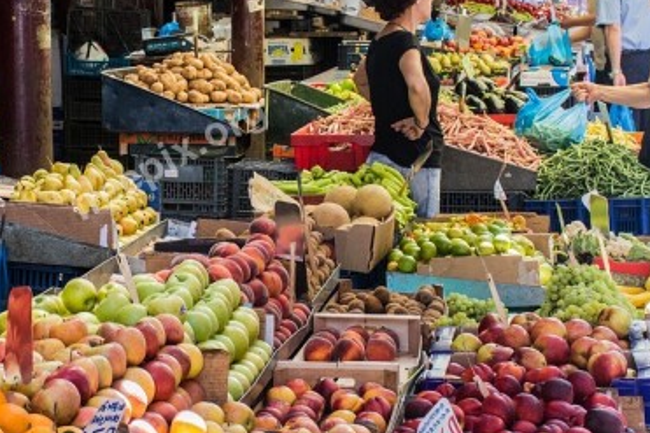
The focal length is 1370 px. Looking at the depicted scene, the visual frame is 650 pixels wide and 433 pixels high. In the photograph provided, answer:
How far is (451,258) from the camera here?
6220mm

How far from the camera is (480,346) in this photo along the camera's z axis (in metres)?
4.98

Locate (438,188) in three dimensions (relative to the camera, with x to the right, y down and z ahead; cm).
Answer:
(60, -15, 731)

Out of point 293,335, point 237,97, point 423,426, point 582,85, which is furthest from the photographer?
point 237,97

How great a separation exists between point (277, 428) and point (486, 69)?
8894 mm

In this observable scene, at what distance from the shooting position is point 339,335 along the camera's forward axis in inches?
195

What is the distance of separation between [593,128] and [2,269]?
4820mm

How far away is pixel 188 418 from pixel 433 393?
110cm

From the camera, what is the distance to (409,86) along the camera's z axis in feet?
22.3

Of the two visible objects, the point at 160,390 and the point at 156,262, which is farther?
the point at 156,262

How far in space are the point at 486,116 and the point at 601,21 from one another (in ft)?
4.42

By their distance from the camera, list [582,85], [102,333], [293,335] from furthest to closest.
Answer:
[582,85] → [293,335] → [102,333]

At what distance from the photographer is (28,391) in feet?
10.6

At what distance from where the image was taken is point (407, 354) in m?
5.03

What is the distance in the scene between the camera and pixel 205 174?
8351mm

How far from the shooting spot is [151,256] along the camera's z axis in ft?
17.7

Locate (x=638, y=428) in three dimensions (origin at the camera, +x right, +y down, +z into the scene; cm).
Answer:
(101, 69, 453)

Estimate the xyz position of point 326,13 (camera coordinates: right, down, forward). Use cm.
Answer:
(2, -243, 1644)

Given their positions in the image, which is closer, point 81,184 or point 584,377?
point 584,377

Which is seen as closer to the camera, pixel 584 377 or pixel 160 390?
pixel 160 390

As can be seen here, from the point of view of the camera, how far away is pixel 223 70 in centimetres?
1033

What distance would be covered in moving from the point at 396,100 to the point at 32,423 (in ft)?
13.6

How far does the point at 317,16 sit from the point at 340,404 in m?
12.5
